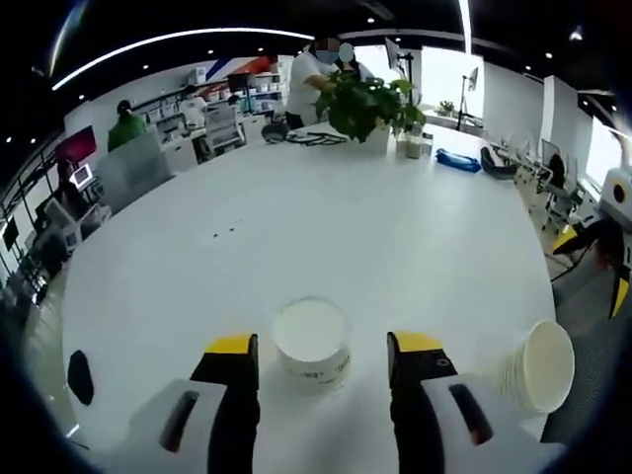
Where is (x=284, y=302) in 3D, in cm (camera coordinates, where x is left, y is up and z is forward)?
(4.5, -8.1, 24.4)

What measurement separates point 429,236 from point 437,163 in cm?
45.0

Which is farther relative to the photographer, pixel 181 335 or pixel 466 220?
pixel 466 220

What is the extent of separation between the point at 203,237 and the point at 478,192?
68.4 cm

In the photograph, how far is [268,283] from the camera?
0.269 metres

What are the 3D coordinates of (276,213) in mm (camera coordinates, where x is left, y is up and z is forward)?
(87, 44, 403)

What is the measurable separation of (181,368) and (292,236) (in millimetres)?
263

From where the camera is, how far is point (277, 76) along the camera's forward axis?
454.8cm

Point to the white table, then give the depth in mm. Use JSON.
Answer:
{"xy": [414, 247], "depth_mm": 307}

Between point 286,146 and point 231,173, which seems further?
point 286,146

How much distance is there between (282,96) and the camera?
4762 millimetres

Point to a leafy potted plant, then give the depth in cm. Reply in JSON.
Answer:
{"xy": [367, 104], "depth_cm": 51.7}

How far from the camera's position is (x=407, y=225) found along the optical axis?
35.1 cm

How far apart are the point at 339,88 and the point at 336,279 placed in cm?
58.3

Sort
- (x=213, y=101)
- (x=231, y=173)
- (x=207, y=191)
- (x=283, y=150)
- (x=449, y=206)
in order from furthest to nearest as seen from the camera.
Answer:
(x=213, y=101)
(x=283, y=150)
(x=231, y=173)
(x=207, y=191)
(x=449, y=206)

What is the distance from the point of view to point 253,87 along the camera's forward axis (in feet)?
10.071

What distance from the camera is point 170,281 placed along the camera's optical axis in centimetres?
27.1

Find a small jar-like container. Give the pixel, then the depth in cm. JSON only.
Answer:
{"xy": [414, 147], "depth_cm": 64.3}

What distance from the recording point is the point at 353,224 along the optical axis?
14.25 inches

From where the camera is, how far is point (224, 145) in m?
2.431
